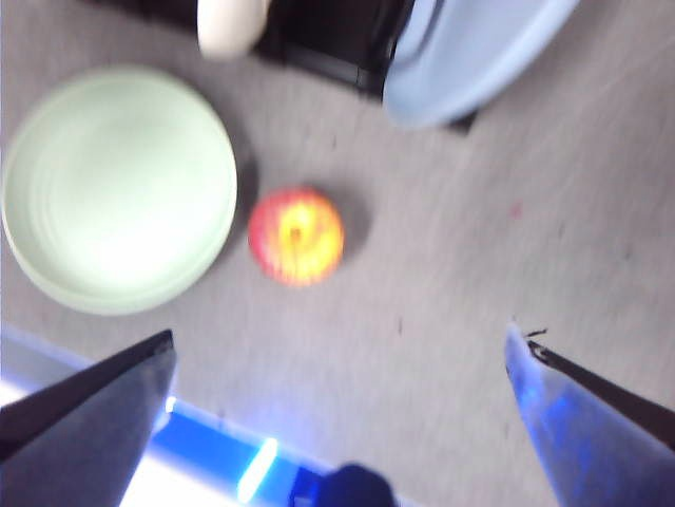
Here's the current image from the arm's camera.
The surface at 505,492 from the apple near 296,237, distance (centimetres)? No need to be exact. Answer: Best guess: 25 centimetres.
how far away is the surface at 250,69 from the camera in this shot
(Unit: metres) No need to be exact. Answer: It's 0.41 metres away.
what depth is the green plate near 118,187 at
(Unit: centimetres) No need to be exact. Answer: I'd say 41 centimetres.
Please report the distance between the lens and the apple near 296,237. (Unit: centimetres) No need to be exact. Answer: About 34 centimetres from the camera.
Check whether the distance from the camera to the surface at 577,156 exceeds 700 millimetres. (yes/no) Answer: No
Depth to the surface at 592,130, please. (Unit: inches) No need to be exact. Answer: About 15 inches.
